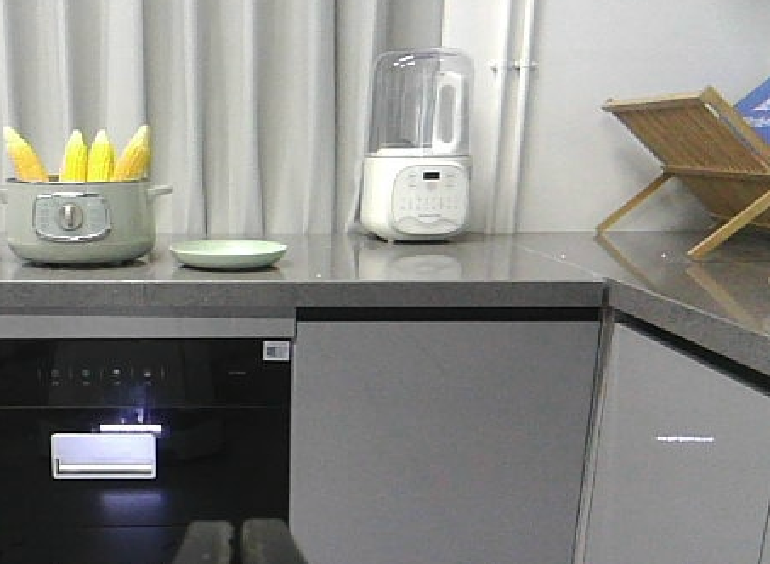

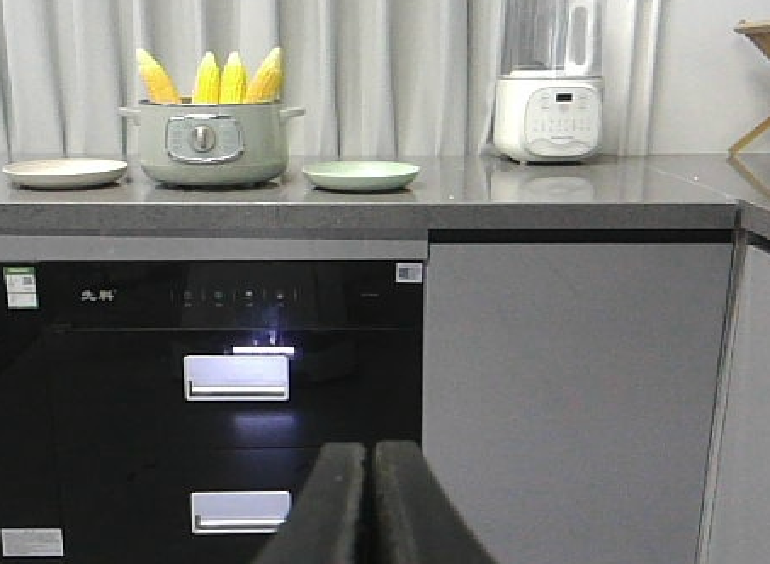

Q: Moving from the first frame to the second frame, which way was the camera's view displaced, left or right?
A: left
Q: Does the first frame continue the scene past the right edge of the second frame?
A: yes
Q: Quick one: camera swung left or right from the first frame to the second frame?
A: left
